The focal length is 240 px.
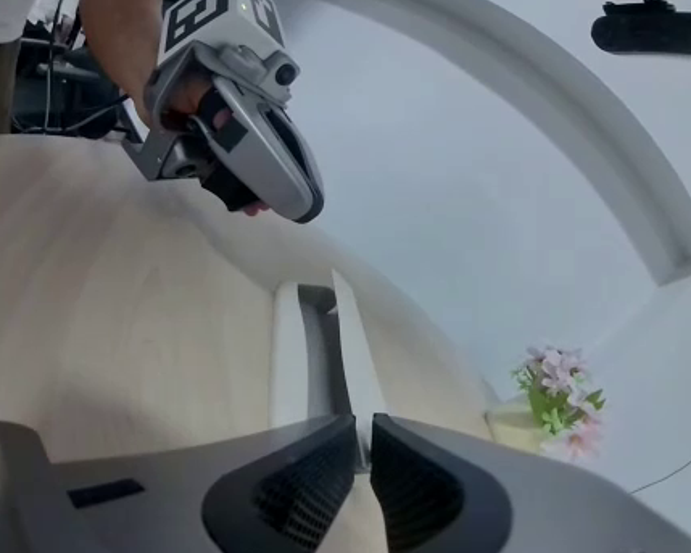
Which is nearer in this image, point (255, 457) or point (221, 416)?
point (255, 457)

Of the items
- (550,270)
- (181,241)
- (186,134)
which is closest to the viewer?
(186,134)

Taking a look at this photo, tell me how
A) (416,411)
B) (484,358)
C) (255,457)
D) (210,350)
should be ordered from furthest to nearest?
(484,358) → (416,411) → (210,350) → (255,457)

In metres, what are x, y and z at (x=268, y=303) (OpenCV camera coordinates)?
(-0.066, 0.023, 0.203)

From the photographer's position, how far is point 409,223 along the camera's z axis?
704 millimetres

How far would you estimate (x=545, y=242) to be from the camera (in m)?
0.553

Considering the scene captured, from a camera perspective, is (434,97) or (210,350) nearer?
(210,350)

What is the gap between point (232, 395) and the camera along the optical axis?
119 mm

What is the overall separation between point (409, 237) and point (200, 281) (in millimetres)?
632

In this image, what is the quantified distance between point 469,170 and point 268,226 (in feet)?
1.918

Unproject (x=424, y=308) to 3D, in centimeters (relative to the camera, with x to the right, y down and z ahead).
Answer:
(24.3, 9.8, 72.0)

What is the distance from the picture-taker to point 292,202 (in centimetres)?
15.7

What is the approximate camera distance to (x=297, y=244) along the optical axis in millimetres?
342

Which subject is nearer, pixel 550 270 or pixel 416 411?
pixel 416 411

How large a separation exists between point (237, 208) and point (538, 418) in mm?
422

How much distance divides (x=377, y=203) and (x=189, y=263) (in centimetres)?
64.0

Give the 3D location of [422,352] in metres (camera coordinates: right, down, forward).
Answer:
(0.118, 0.116, 0.349)

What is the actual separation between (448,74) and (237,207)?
780 mm

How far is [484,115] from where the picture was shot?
22.38 inches

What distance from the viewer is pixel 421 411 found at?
0.221 m

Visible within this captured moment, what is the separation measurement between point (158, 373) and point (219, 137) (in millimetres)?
141

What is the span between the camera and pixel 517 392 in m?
0.301

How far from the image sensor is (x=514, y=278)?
0.601m
